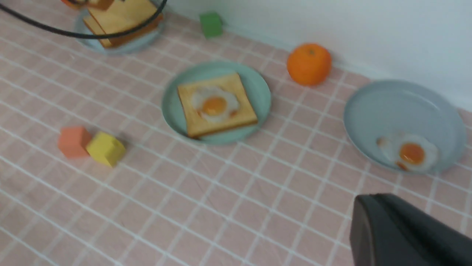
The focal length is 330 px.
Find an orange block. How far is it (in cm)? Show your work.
Position in the image: (76, 137)
Endpoints: (75, 126), (75, 157)
Size in the image = 157 - 126 = 31 px
Actual size ≈ 4.8 cm
Depth = focal length × actual size / size in the image = 330 × 4.8 / 31 = 51.1 cm
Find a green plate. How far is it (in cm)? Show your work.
Position in the image: (208, 70)
Endpoints: (161, 103), (270, 103)
Size in the image = 270 - 161 = 109 px
Actual size ≈ 19.0 cm
Depth = focal length × actual size / size in the image = 330 × 19.0 / 109 = 57.5 cm
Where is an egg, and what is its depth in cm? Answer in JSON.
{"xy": [215, 103], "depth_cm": 56.2}
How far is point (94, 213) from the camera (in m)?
0.48
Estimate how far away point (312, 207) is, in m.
0.48
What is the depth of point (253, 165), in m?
0.52
